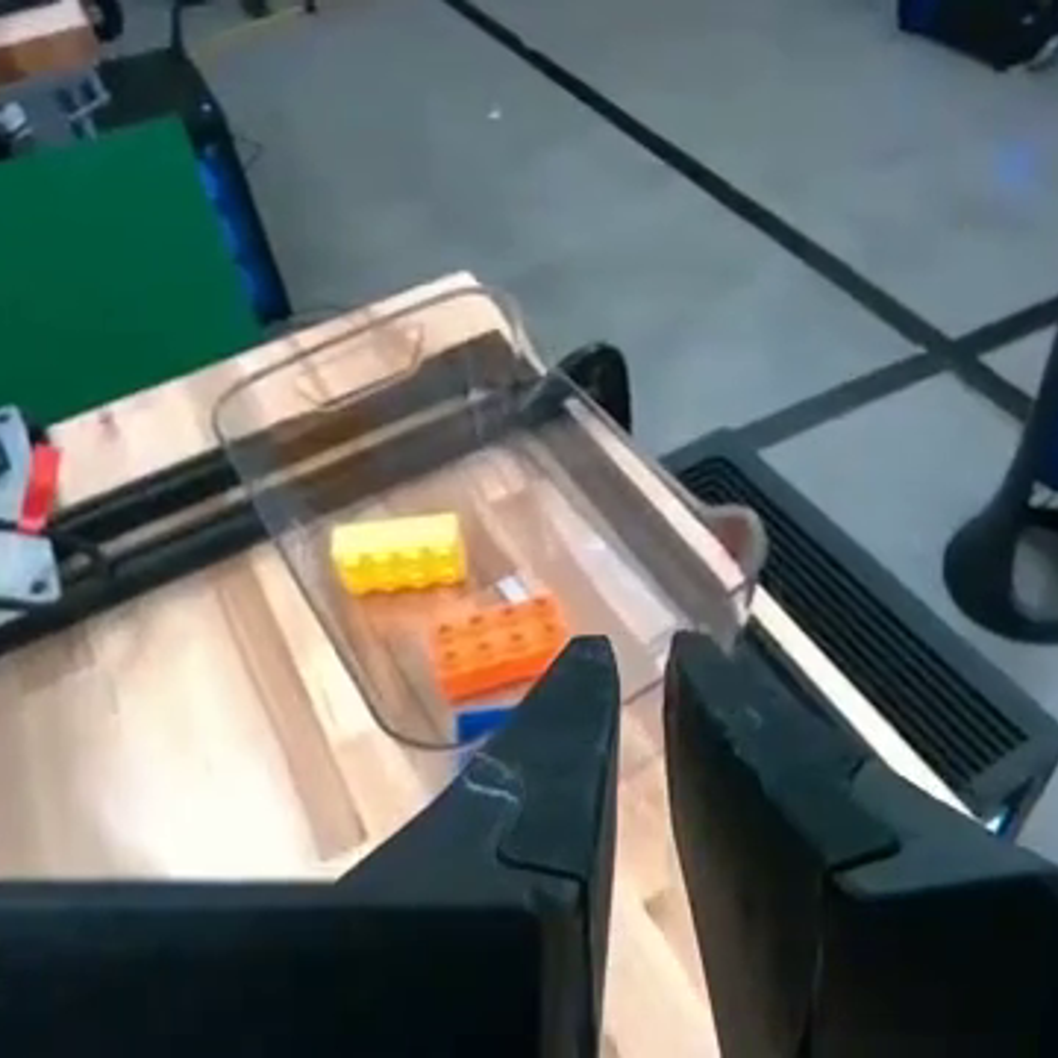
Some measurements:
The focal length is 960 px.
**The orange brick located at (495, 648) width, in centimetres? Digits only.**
4.0

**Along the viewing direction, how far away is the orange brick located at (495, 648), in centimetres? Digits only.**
44.9

